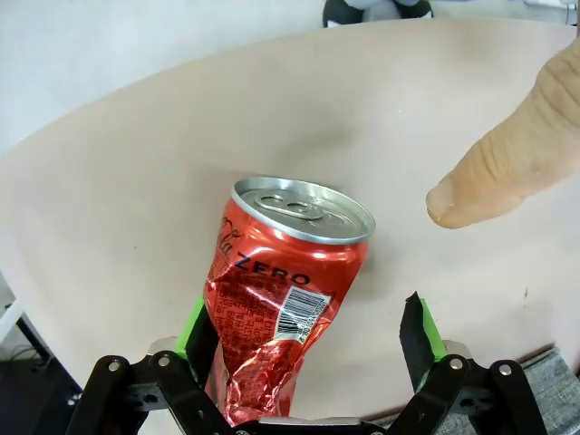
The range from the camera to the red can located at x=282, y=309 is 11.2 cm.
The range from the camera to the point at x=405, y=198 is 16.0 cm.
The range from the camera to the point at x=160, y=287 is 15.1 cm.
